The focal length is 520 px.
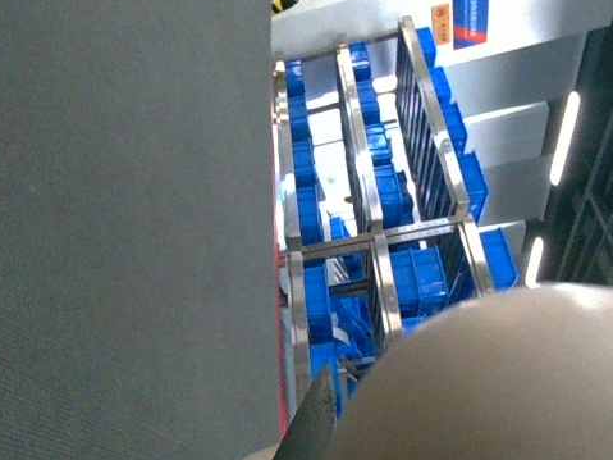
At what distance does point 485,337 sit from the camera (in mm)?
77

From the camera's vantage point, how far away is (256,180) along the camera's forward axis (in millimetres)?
779

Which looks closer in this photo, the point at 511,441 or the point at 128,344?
the point at 511,441

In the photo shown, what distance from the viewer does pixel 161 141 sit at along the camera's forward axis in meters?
0.467

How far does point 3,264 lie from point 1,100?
89mm

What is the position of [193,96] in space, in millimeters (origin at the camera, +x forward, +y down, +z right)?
(593, -151, -128)

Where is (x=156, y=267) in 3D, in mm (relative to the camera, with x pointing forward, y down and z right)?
(400, 29, -116)

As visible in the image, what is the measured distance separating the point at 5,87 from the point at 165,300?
189 millimetres

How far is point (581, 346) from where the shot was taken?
71 mm

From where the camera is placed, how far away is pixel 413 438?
70 mm

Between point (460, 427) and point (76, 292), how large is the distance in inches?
10.82

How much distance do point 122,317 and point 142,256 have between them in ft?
0.195

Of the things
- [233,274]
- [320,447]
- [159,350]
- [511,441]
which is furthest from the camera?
[233,274]

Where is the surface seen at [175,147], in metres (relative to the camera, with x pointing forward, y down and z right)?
(0.499, -0.078, -0.125)

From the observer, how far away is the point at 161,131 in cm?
47.3

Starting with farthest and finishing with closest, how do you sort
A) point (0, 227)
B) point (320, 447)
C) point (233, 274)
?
point (233, 274)
point (0, 227)
point (320, 447)

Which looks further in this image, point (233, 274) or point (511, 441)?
point (233, 274)

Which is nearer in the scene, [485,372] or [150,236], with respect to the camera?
[485,372]

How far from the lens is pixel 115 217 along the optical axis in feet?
1.163

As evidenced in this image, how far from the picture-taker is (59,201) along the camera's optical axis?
11.73 inches

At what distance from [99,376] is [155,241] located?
133mm

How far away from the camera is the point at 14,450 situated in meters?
0.230

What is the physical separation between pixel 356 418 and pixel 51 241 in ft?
0.830
